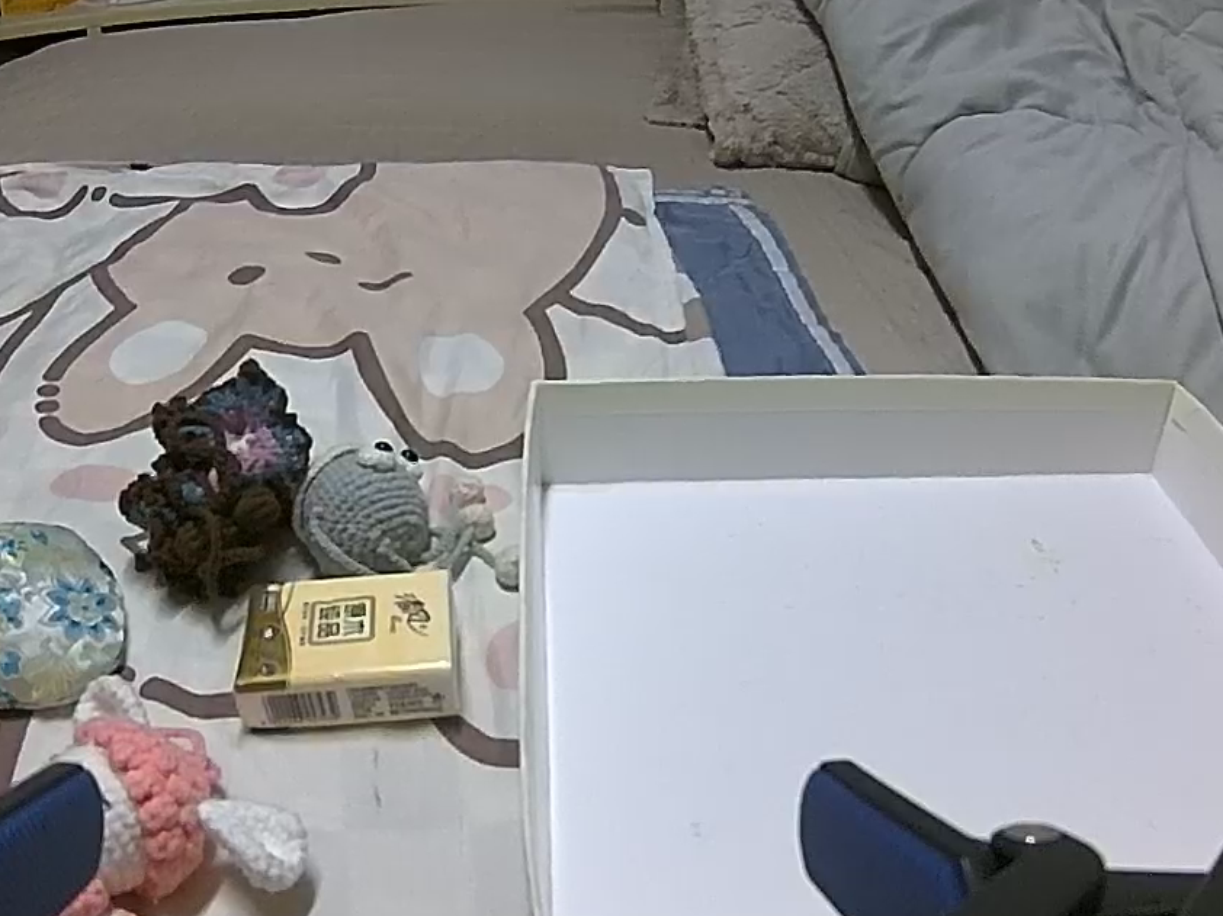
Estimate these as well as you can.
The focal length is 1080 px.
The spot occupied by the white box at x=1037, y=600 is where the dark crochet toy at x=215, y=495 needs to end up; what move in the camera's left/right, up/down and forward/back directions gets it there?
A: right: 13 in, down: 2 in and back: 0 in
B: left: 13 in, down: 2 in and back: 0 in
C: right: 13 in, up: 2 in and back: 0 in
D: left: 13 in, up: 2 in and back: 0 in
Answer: A: right: 13 in, down: 2 in and back: 0 in
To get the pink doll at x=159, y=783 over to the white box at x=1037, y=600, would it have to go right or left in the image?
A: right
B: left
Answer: A: right
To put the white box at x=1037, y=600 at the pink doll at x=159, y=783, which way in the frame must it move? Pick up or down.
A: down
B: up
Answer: A: down
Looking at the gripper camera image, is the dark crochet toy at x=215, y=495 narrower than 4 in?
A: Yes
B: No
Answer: A: Yes
